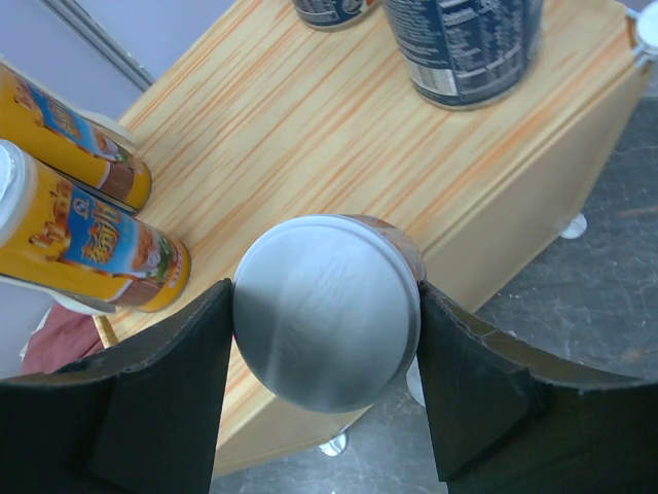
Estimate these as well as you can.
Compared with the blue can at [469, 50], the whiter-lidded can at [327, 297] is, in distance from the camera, closer.
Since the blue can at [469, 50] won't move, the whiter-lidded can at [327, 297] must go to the right in the image to meet it.
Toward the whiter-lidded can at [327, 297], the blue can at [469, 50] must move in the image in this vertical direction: down.
